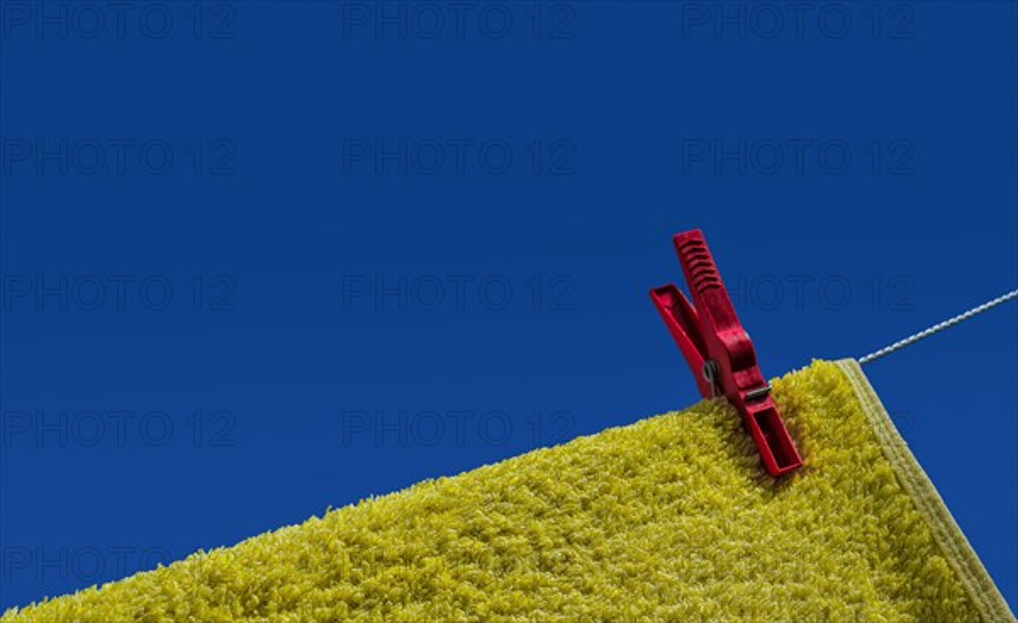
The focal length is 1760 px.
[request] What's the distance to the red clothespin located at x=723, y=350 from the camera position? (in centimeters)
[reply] roughly 48 cm
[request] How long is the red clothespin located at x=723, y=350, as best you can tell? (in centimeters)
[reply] roughly 7 cm
